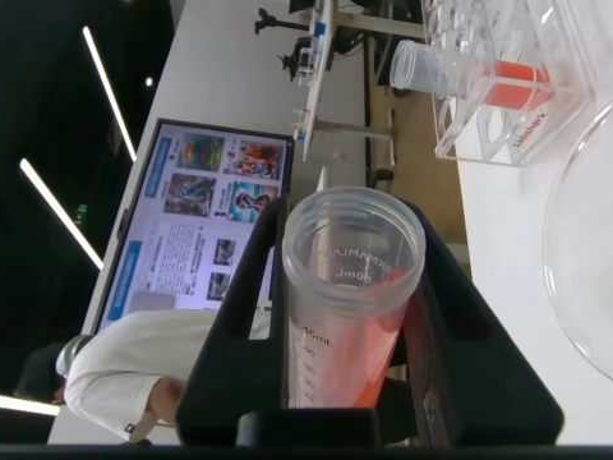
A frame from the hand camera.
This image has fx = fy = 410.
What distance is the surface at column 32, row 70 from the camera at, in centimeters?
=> 362
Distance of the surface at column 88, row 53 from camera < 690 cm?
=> yes
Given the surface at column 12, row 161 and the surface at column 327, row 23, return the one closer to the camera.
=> surface at column 327, row 23
